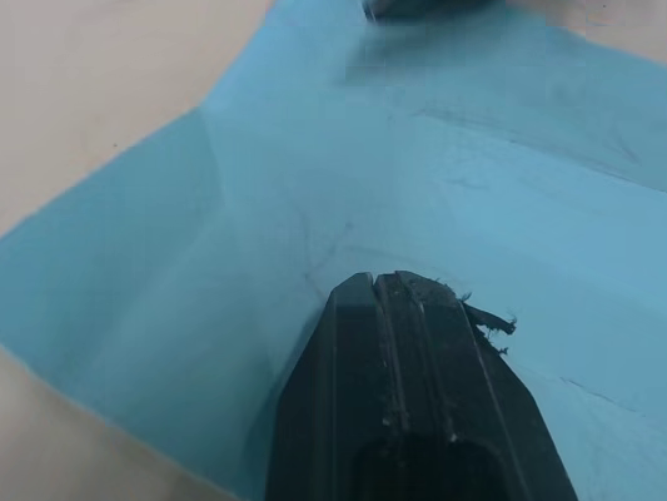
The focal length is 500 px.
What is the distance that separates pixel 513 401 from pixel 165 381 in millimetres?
59

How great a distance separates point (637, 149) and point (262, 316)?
100mm

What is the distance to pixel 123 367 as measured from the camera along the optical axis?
0.088 meters

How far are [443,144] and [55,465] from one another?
10.3cm

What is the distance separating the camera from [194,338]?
0.094 metres

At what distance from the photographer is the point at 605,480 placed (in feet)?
0.275

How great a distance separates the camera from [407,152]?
11.9cm

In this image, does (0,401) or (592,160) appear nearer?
(0,401)

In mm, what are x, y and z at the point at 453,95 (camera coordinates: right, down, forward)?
(31, -40, 125)

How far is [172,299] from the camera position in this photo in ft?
0.318

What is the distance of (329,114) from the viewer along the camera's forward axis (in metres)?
0.122

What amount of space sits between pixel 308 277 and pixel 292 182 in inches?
0.96

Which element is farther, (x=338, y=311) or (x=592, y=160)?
(x=592, y=160)

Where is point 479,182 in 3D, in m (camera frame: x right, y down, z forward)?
(0.035, -0.016, 0.116)

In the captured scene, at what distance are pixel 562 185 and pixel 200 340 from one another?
88 millimetres

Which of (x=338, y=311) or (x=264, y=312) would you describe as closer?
(x=338, y=311)

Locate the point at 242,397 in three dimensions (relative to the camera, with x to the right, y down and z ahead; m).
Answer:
(-0.016, 0.026, 0.087)

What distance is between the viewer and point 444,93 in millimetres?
125

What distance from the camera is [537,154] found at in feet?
0.393

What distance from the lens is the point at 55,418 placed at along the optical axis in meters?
0.084

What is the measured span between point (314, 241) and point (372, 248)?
13mm
